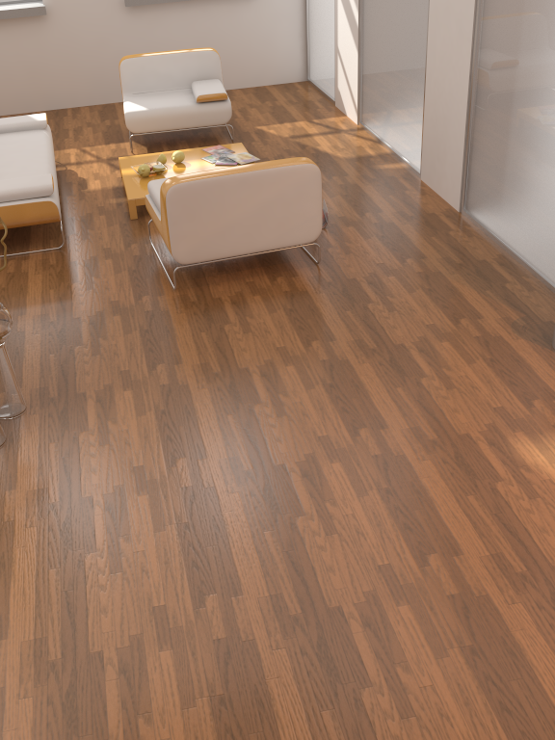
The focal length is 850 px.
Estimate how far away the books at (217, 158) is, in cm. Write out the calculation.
Edges: (202, 158), (233, 158)
True size ≈ 24.0 cm
Apparent size = 233 − 202 = 31 px
Distance from the camera = focal length × true size / apparent size = 850 × 24.0 / 31 = 658.1 cm
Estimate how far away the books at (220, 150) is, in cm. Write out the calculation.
Edges: (204, 151), (234, 151)
True size ≈ 23.5 cm
Apparent size = 234 − 204 = 30 px
Distance from the camera = focal length × true size / apparent size = 850 × 23.5 / 30 = 665.8 cm
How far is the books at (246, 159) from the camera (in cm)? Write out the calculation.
Edges: (228, 157), (260, 160)
True size ≈ 24.6 cm
Apparent size = √((260 − 228)² + (160 − 157)²) = 32 px
Distance from the camera = focal length × true size / apparent size = 850 × 24.6 / 32 = 653.4 cm
